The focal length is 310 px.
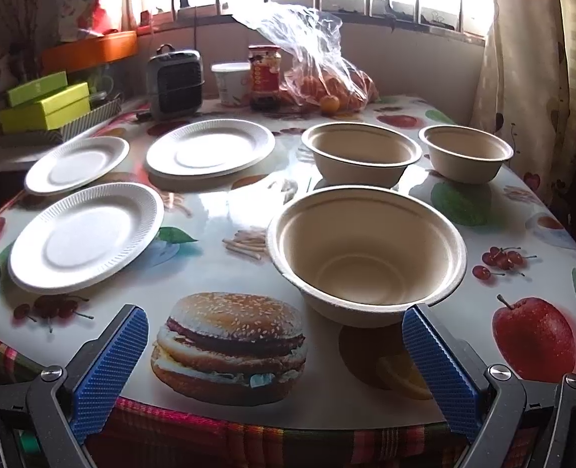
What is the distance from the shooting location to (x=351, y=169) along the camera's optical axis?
27.4 cm

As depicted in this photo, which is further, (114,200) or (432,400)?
(114,200)

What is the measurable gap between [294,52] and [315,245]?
523mm

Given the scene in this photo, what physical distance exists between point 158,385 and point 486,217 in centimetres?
33.8

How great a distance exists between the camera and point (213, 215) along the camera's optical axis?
291 millimetres

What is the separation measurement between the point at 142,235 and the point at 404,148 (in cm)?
29.1

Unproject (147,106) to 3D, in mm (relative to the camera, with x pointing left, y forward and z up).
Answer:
(367, 695, 330)

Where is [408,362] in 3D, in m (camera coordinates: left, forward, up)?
(-0.074, 0.167, -0.079)

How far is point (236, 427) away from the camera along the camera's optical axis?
13.9cm

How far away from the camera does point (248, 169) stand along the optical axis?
0.369m

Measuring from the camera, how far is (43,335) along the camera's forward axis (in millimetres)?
167

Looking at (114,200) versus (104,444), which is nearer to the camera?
(104,444)

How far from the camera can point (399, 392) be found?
15.1 cm

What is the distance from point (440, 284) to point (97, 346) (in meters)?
0.177

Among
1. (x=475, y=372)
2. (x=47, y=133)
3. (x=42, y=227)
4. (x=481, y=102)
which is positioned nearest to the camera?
(x=475, y=372)

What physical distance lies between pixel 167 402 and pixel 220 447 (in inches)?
1.54

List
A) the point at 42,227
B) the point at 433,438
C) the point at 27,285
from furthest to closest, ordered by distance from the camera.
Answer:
1. the point at 42,227
2. the point at 27,285
3. the point at 433,438

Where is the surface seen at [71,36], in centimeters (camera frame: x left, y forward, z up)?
(58.3, 54.9, 52.7)

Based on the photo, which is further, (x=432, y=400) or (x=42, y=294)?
(x=42, y=294)

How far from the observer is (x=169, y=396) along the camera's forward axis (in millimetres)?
149

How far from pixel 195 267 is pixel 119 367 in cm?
15.4

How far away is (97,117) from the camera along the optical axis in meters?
0.595

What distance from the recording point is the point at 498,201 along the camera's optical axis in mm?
313
